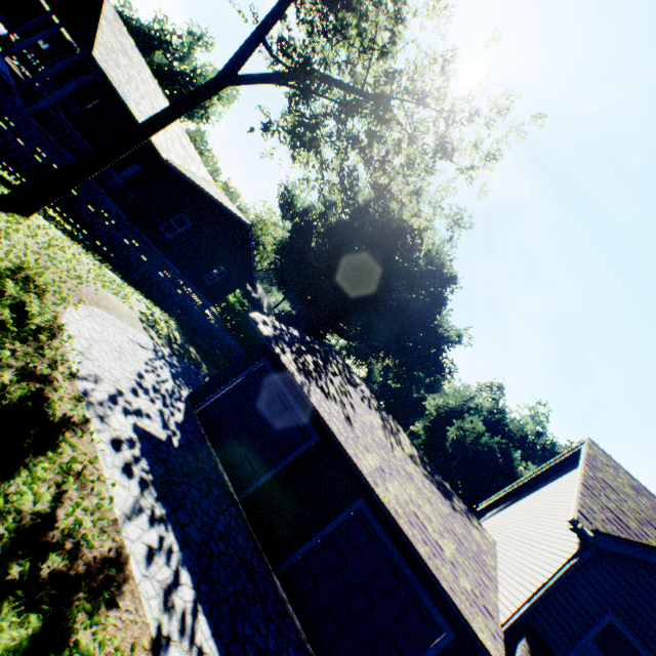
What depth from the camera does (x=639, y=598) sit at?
7312 millimetres

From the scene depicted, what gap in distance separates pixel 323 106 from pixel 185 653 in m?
20.1

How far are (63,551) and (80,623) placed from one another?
2.80ft

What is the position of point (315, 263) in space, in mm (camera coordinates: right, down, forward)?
(-1350, -6750, 34562)

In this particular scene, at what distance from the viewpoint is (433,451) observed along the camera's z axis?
48781 mm

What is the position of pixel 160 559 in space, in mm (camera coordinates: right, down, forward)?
(-2836, 3912, 5551)

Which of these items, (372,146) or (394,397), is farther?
(394,397)

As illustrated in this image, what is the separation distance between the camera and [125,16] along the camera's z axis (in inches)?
2724

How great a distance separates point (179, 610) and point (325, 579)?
14.8ft

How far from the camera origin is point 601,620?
7227 millimetres

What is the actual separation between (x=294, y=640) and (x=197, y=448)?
518 cm

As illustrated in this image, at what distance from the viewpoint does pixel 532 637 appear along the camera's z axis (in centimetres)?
723

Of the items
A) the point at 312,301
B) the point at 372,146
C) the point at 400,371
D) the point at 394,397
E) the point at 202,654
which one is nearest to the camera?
the point at 202,654

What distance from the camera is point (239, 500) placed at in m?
9.71

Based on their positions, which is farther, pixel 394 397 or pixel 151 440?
pixel 394 397

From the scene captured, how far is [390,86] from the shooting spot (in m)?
11.7

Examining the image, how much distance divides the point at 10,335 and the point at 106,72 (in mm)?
12945

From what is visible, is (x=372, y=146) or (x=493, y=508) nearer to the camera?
(x=372, y=146)

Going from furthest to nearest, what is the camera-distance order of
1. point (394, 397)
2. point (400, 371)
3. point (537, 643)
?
point (394, 397)
point (400, 371)
point (537, 643)

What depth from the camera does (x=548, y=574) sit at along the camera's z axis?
7824 mm

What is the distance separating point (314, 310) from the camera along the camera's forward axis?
125 feet

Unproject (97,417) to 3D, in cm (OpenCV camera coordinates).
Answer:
(-457, 178, 652)

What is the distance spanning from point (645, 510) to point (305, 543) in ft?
35.6
